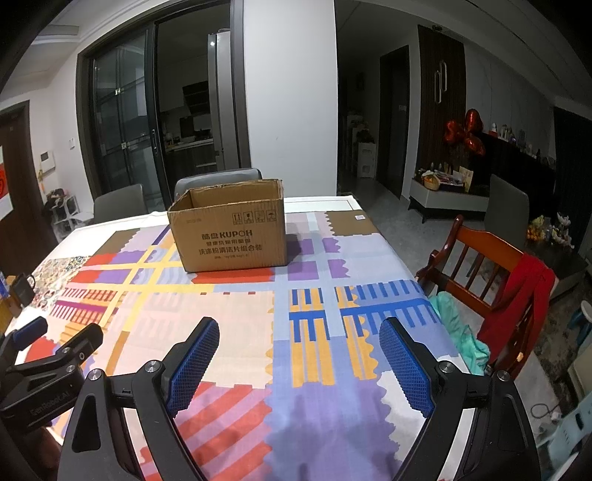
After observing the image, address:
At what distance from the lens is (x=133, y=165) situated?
1451 millimetres

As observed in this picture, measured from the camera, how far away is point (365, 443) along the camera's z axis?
0.648ft

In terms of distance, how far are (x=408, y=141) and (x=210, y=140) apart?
9.372 feet

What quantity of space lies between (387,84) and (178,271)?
3595mm

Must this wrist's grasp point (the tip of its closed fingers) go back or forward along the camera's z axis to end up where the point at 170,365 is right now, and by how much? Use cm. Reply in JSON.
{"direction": "back", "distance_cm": 6.0}

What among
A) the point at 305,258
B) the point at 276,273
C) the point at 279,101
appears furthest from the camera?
the point at 279,101

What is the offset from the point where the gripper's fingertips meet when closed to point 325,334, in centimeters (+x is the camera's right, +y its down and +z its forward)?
(4.0, 9.0, 21.5)

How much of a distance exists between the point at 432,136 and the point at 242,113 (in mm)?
2041

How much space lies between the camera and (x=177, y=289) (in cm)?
43.6

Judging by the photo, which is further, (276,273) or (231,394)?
(276,273)

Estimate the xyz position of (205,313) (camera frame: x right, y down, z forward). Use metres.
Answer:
(-0.171, 0.107, 0.382)

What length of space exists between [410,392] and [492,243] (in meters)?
0.614

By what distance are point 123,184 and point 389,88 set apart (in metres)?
3.559

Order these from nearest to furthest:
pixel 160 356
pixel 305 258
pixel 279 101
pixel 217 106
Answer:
pixel 160 356 < pixel 305 258 < pixel 279 101 < pixel 217 106

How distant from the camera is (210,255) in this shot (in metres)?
0.453

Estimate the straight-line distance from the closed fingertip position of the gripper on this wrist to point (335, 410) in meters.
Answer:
0.202

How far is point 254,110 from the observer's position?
1.247 metres

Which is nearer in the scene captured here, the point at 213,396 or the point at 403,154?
the point at 213,396

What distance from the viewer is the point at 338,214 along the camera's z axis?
0.706 m

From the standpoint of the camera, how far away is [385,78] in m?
2.437

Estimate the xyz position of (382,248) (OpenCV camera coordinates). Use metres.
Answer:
(0.202, -0.016, 0.535)

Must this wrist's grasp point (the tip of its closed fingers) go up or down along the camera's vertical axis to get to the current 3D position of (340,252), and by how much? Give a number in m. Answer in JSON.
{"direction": "up", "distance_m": 0.042}

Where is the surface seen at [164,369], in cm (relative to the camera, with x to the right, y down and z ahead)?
(-5.1, 4.3, 6.7)

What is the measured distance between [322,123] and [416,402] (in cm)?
157.0

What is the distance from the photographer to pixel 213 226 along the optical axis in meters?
0.418

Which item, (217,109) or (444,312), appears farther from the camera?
(217,109)

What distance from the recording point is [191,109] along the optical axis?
2.952 m
